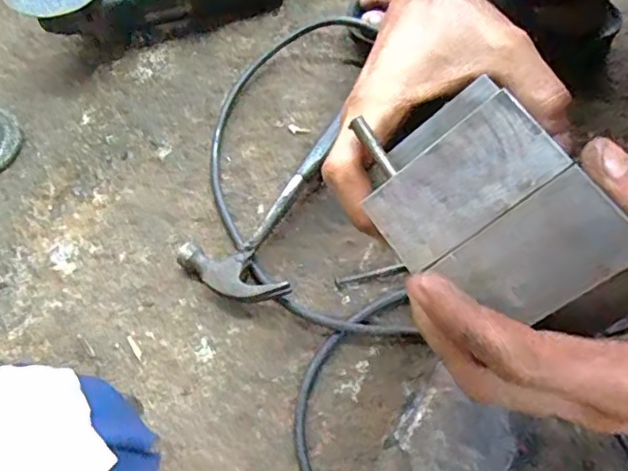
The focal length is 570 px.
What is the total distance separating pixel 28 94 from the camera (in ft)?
1.834

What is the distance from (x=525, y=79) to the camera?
10.43 inches

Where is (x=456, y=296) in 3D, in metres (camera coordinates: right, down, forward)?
(0.050, 0.022, 0.217)

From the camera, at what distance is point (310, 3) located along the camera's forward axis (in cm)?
63.1

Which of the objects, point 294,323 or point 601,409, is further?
point 294,323

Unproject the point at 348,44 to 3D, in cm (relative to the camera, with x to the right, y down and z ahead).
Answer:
(3.7, -20.8, 61.4)

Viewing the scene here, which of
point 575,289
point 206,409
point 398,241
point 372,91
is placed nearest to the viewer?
point 575,289

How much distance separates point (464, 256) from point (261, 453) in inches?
11.69

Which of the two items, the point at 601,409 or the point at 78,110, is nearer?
the point at 601,409

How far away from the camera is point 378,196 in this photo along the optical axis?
24.5 centimetres

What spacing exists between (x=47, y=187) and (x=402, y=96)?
404 mm

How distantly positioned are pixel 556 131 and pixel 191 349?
1.108 feet

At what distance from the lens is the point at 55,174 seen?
1.782 feet

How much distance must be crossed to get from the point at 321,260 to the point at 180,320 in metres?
0.137

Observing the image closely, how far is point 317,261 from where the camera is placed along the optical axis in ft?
1.718

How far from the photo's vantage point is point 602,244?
0.710 ft

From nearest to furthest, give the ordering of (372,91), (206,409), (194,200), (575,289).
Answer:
(575,289) → (372,91) → (206,409) → (194,200)

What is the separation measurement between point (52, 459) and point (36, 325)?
6.64 inches

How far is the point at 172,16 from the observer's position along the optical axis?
0.578 metres

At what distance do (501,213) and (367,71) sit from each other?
104mm

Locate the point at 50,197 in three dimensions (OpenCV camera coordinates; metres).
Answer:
(-0.262, -0.037, 0.535)

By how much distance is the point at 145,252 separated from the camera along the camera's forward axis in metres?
0.514

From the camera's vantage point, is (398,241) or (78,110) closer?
(398,241)
